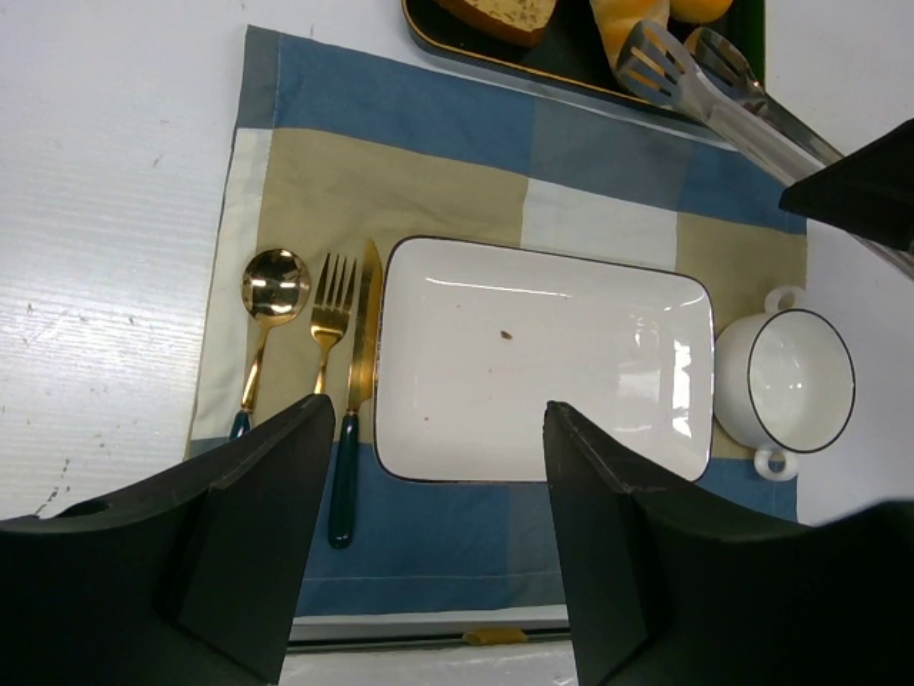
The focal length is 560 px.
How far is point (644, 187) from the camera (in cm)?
43.7
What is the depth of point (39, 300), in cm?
31.2
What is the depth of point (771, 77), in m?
0.503
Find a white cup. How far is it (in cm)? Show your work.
Location: (786, 386)
Edges: (734, 322), (830, 442)
Span in pixels = √((830 - 734)² + (442 - 322)²) = 154 px
Actual span ≈ 11.4 cm
Depth = focal length · actual span / span in pixels = 560 · 11.4 / 154 = 41.5 cm
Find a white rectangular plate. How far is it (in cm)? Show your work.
Location: (493, 332)
Edges: (539, 478), (551, 254)
Span in pixels = √((551 - 539)² + (478 - 254)²) = 224 px
Actual span ≈ 15.2 cm
Depth = focal length · actual span / span in pixels = 560 · 15.2 / 224 = 38.0 cm
